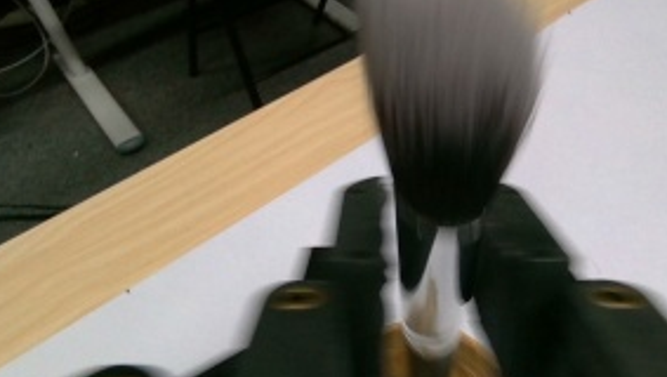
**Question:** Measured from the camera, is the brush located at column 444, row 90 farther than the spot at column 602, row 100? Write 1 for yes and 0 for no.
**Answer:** 0

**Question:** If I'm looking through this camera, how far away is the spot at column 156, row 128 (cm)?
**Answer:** 140.9

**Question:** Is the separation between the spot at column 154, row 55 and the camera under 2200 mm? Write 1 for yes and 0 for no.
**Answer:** 1

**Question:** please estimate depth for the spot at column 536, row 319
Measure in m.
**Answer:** 0.074

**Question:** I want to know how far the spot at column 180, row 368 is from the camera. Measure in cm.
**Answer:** 25.2

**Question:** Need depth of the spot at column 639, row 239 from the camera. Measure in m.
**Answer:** 0.276

